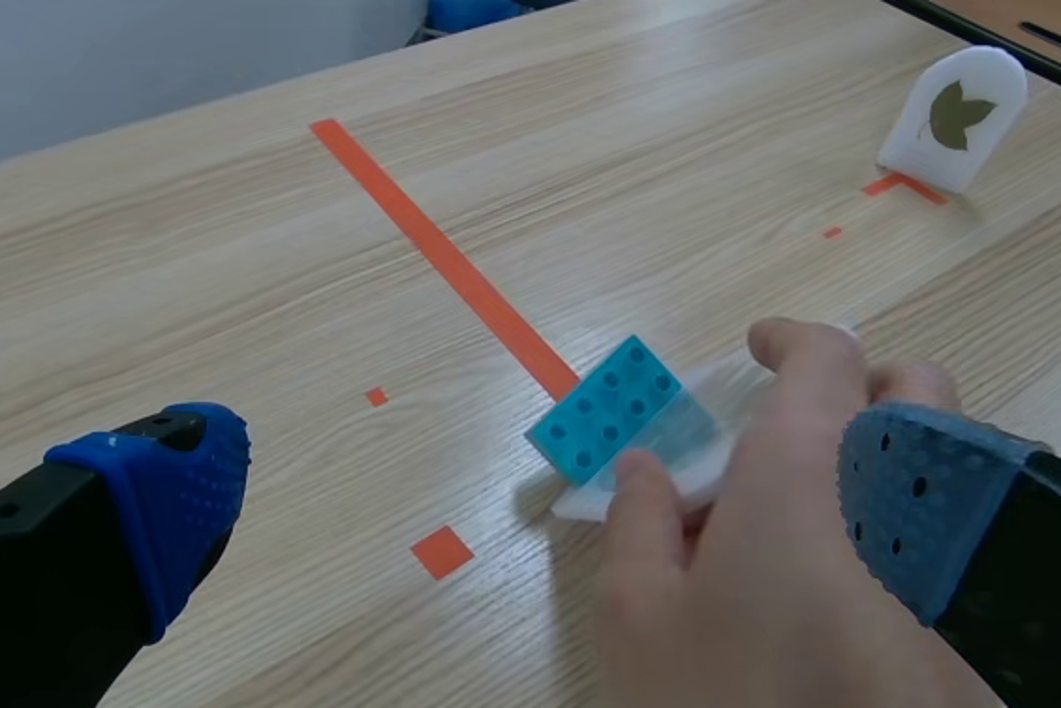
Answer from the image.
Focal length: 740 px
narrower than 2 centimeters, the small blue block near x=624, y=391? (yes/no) no
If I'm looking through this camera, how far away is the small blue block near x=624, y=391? ~32.3 centimeters
